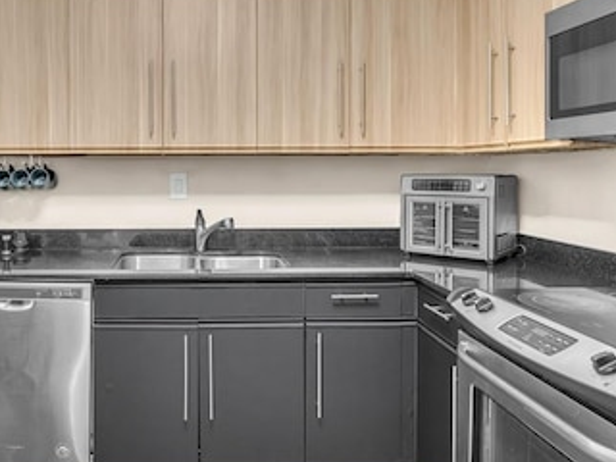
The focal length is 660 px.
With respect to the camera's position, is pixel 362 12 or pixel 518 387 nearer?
pixel 518 387

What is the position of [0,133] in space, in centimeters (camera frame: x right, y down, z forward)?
(-138, -44, 279)

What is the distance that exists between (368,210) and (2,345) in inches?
72.5

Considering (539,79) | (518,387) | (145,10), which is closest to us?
(518,387)

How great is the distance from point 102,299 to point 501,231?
166cm

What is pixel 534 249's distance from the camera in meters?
2.97

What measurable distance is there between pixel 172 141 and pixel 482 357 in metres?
1.61

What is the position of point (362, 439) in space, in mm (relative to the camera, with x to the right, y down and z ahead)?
(203, 830, 2788)

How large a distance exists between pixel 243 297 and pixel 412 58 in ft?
4.43

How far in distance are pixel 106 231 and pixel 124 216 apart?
116 mm

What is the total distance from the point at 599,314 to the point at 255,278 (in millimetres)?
1232

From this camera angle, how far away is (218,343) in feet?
8.76

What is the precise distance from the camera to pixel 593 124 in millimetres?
1831

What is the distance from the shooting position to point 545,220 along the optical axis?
2.92m

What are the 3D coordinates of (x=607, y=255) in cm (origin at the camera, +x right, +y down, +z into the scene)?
(103, 7, 253)

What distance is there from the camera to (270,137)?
300 centimetres

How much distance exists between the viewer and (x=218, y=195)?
3.28 metres

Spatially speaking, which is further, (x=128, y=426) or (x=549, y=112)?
(x=128, y=426)

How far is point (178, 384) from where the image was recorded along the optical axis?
2652 millimetres

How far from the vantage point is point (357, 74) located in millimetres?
3039

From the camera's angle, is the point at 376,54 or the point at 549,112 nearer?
the point at 549,112

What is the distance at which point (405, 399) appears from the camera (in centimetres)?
279

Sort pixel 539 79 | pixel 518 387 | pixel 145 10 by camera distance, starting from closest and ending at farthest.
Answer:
pixel 518 387 → pixel 539 79 → pixel 145 10
